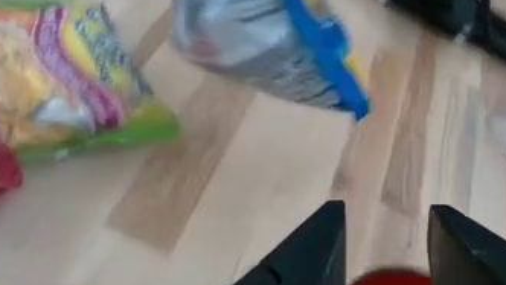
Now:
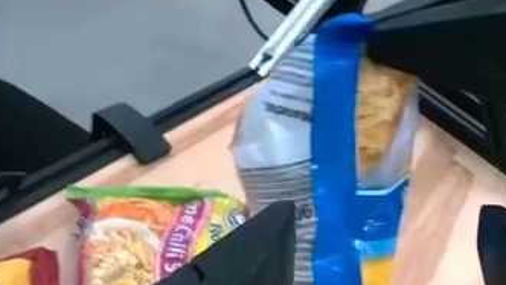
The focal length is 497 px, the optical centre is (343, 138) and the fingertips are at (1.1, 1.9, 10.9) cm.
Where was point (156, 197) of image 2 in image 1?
[13, 5]
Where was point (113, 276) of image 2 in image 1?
out of view
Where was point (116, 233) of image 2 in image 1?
out of view
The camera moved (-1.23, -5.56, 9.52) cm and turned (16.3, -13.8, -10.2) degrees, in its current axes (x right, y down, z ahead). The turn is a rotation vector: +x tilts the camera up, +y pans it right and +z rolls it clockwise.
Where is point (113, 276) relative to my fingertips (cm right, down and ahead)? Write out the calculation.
Match in image 1: out of view, so can't triangulate
Estimated depth ~ 26.1 cm
Right of the camera = (x - centre x) * depth / focal length = (113 - 343) * 26.1 / 497 = -12.1 cm
Down from the camera = (y - centre y) * depth / focal length = (276 - 138) * 26.1 / 497 = 7.2 cm
From the fingertips = (right, down, depth) - fingertips = (-12.1, 7.2, 26.1) - (1.1, 1.9, 10.9) = (-13.2, 5.3, 15.2) cm
Between the fingers? no
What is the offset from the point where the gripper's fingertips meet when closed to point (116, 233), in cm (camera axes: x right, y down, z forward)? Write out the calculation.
Match in image 1: out of view, so can't triangulate
Estimated depth ~ 28.0 cm
Right of the camera = (x - centre x) * depth / focal length = (116 - 343) * 28.0 / 497 = -12.8 cm
Down from the camera = (y - centre y) * depth / focal length = (233 - 138) * 28.0 / 497 = 5.4 cm
From the fingertips = (right, down, depth) - fingertips = (-12.8, 5.4, 28.0) - (1.1, 1.9, 10.9) = (-13.9, 3.5, 17.1) cm
Between the fingers? no
